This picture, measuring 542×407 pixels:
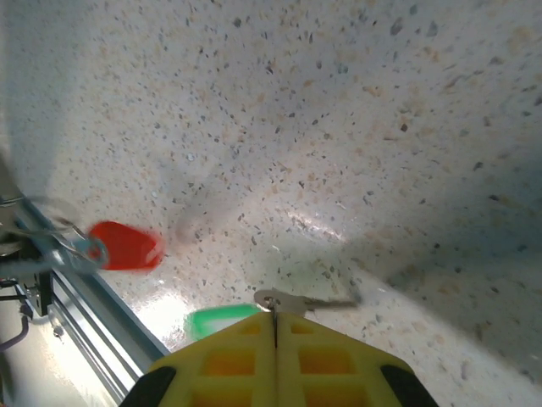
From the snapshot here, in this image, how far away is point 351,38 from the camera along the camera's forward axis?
0.100 meters

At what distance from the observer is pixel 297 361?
0.214 feet

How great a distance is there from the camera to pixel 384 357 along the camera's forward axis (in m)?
0.066

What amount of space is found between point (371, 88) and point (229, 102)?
0.061 m

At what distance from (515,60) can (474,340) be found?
74 millimetres

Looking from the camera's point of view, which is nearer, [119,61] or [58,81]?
[119,61]

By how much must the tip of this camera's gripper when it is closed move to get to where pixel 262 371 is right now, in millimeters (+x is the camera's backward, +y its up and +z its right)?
(31, 4, -3)

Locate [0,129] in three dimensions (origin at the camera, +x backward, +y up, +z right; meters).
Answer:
(-0.355, 0.084, -0.295)

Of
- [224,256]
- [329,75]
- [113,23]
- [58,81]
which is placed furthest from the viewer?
[58,81]

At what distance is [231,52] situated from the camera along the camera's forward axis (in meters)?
0.131

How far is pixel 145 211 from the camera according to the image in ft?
0.640

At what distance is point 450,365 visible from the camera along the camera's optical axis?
9.9 cm

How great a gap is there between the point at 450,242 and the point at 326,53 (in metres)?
0.069

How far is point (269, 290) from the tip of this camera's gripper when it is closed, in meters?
0.049

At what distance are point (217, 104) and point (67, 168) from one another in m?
0.181

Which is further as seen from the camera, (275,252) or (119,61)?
(119,61)

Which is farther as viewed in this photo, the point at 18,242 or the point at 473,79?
the point at 18,242

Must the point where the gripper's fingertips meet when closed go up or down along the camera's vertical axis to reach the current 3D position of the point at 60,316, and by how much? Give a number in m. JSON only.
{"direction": "down", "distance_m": 0.081}

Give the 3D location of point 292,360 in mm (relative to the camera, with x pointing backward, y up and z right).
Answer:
(-65, -30, 4)

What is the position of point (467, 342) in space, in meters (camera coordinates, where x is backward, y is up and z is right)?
(-0.095, -0.039, 0.057)

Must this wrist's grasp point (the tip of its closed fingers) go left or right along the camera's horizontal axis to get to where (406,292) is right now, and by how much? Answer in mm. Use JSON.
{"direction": "right", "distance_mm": 41}

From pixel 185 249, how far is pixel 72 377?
0.970 ft

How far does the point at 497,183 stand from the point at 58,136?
29.1 cm

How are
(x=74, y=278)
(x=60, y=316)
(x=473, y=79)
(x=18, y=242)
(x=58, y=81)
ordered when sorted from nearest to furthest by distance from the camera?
(x=473, y=79) < (x=58, y=81) < (x=74, y=278) < (x=60, y=316) < (x=18, y=242)

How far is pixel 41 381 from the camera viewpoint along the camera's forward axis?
1.488ft

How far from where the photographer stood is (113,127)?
20.1cm

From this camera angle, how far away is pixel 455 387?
10.0cm
